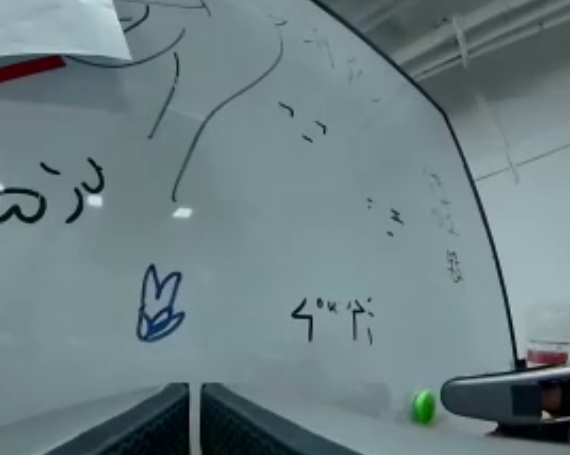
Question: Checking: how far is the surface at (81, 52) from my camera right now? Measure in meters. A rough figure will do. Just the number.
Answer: 0.15

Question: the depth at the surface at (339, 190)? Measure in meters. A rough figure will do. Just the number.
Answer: 0.29

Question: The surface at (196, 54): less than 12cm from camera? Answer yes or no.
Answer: no

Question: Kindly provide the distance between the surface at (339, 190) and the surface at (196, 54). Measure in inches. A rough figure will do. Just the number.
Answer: 7

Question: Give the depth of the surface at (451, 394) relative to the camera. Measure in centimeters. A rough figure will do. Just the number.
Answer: 22

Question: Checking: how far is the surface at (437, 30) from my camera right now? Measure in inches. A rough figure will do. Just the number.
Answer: 72

